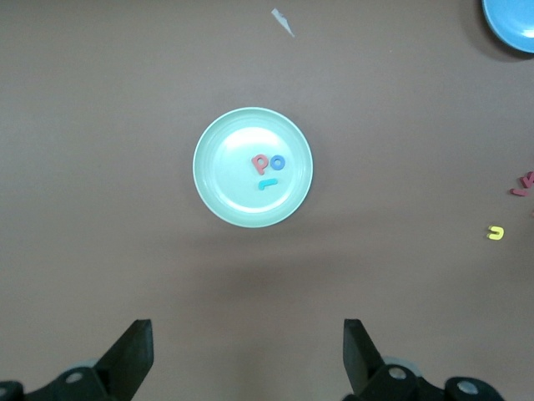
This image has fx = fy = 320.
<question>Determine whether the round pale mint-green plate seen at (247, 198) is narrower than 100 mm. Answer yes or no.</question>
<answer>no</answer>
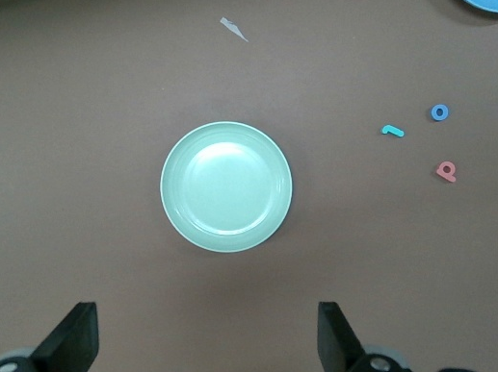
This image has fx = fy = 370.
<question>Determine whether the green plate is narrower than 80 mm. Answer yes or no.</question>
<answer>no</answer>
